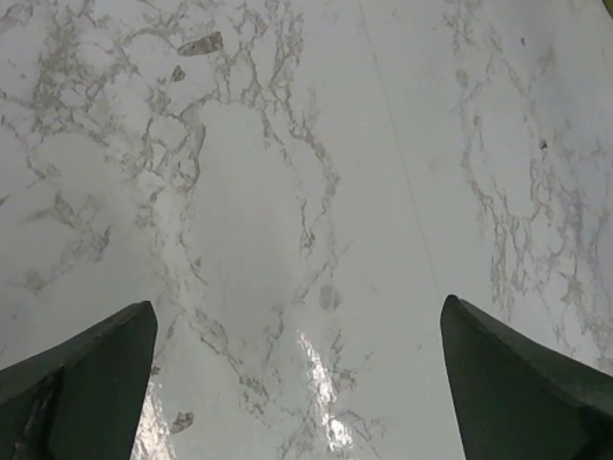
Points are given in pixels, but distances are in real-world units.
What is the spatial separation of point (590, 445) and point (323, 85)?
0.809 ft

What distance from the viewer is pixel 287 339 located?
0.249 m

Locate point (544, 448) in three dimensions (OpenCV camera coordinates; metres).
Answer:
(0.039, 0.036, 0.086)

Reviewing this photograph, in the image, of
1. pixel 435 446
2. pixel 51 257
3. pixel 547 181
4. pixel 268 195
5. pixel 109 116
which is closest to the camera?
pixel 51 257

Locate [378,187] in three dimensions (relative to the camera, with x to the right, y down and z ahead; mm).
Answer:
(40, -24, 303)

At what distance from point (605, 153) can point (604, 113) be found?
4.0 cm

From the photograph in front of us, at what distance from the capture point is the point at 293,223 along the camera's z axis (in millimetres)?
264

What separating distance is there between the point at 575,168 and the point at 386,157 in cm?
21.5

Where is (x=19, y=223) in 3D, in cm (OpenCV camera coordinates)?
(-10.3, -0.2, 19.3)

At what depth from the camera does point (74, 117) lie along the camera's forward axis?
21.1 centimetres

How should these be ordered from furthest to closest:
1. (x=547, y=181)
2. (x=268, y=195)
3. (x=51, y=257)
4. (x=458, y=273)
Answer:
(x=547, y=181) → (x=458, y=273) → (x=268, y=195) → (x=51, y=257)

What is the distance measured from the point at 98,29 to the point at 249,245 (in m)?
0.111

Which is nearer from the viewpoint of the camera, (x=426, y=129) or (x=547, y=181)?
(x=426, y=129)

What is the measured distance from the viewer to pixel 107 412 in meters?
0.111

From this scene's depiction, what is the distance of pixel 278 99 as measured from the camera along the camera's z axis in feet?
0.895

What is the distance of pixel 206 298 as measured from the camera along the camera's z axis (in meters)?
0.229

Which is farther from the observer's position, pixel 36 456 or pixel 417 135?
pixel 417 135

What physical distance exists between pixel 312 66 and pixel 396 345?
0.156 metres

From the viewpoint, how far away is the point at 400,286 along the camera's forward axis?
0.298 metres

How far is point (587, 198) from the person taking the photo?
44.2 centimetres

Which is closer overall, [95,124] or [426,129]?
[95,124]

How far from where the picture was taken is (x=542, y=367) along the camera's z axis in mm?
96

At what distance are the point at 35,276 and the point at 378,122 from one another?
0.200 m
